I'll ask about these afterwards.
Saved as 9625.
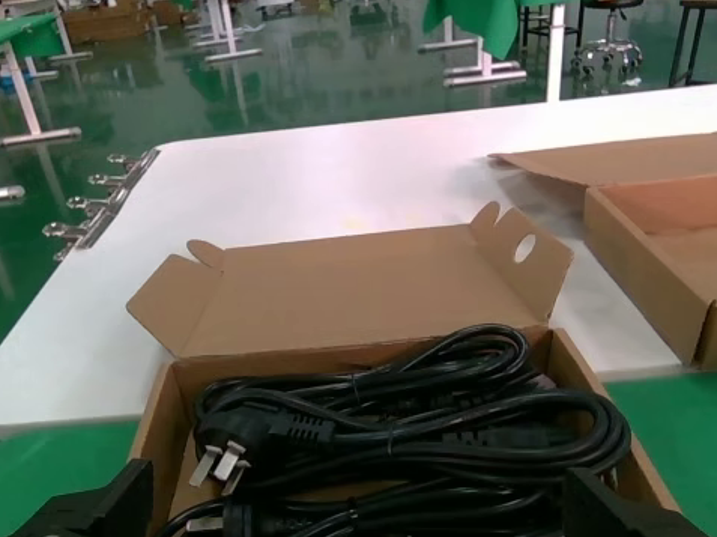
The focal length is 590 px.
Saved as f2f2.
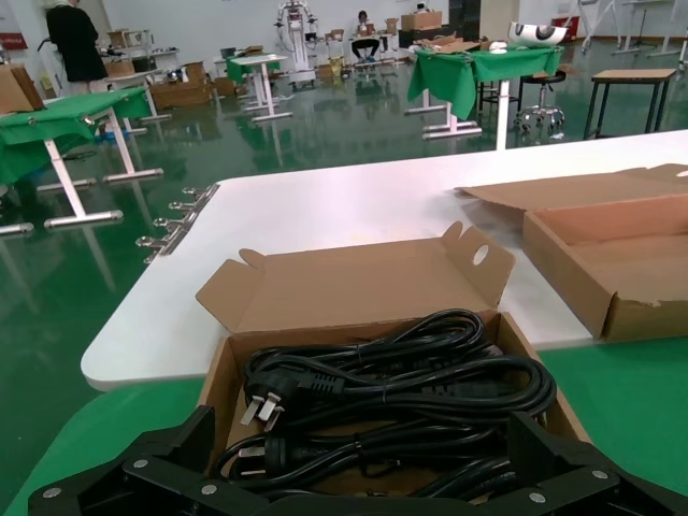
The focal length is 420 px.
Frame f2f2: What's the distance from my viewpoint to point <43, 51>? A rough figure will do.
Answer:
4.87 metres
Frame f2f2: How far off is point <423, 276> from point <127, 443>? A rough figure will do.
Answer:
0.30 metres
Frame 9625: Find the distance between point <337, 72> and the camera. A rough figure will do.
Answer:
4.02 metres
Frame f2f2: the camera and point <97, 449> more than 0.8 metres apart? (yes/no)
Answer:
no
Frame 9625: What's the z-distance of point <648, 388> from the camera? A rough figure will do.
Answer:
0.37 metres
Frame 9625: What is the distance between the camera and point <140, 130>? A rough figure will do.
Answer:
3.41 metres
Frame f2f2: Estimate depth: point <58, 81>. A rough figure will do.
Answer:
5.04 metres
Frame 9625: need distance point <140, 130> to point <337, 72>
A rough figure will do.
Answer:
1.40 metres
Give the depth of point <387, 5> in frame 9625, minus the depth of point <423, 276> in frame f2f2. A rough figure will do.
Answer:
5.54 metres
